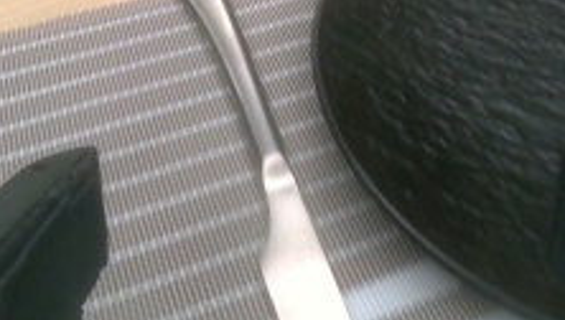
Which one is closer up, the point at (x=286, y=232) or the point at (x=301, y=95)?
Of the point at (x=286, y=232) and the point at (x=301, y=95), the one in front from the camera's view is the point at (x=286, y=232).
Which one is closer up, the point at (x=141, y=161) or the point at (x=265, y=3)?
Of the point at (x=141, y=161) and the point at (x=265, y=3), the one in front from the camera's view is the point at (x=141, y=161).
Which one is closer up, the point at (x=197, y=36) or the point at (x=439, y=206)?
Of the point at (x=197, y=36) and the point at (x=439, y=206), the one in front from the camera's view is the point at (x=439, y=206).
Give the depth of the point at (x=342, y=34) relative to the camera. Answer in millimetres.
The range from the camera to the point at (x=342, y=34) is 199 millimetres.
Distance, the point at (x=301, y=95) to the point at (x=141, y=161)? Answer in millimetres.
The estimated distance from the point at (x=141, y=161) to the point at (x=301, y=95) is 65 millimetres.
Kindly provide the distance between the point at (x=265, y=3) and the point at (x=197, y=36). Answer in millimetres.
The Euclidean distance from the point at (x=265, y=3) to the point at (x=197, y=36) measures 34 millimetres.
